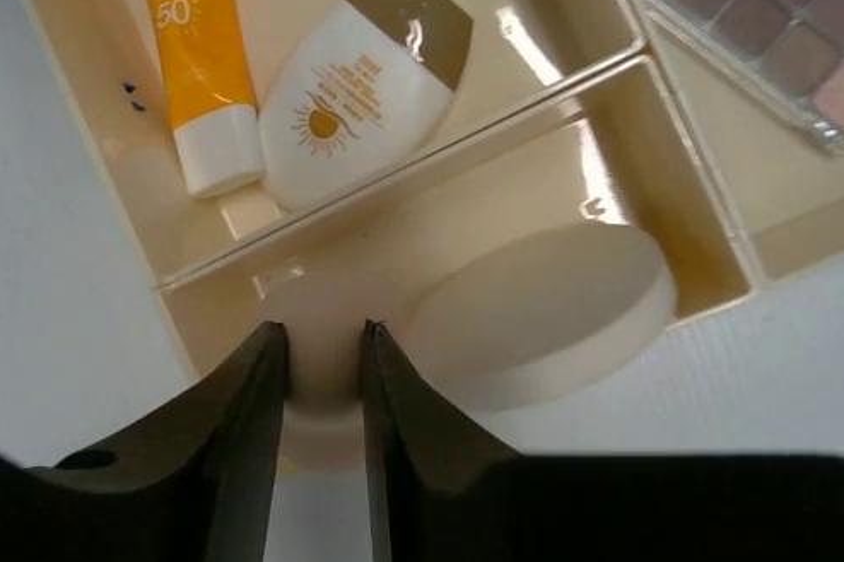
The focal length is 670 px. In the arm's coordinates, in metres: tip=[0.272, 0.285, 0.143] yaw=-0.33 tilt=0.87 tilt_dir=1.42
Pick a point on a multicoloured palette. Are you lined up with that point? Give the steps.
Multicoloured palette: at (793, 16)
Where the gripper would land if lowered vertically: (331, 334)
Offset right in the image ≈ 0.137 m
Offset up in the image ≈ 0.101 m
Image right, in the arm's axes = (cos(yaw), sin(yaw)) = (cos(-0.33), sin(-0.33)) = (0.946, -0.324)
Image up, in the arm's axes = (-sin(yaw), cos(yaw)) = (0.324, 0.946)
Move = offset right × image right + offset up × image up = 0.137 × (0.946, -0.324) + 0.101 × (0.324, 0.946) = (0.162, 0.051) m
Goal = tip + move = (0.272, 0.285) + (0.162, 0.051) = (0.434, 0.336) m
Distance to move = √(0.162² + 0.051²) = 0.170 m
Lined up (within 0.02 m)? 0.170 ≥ 0.02, so no
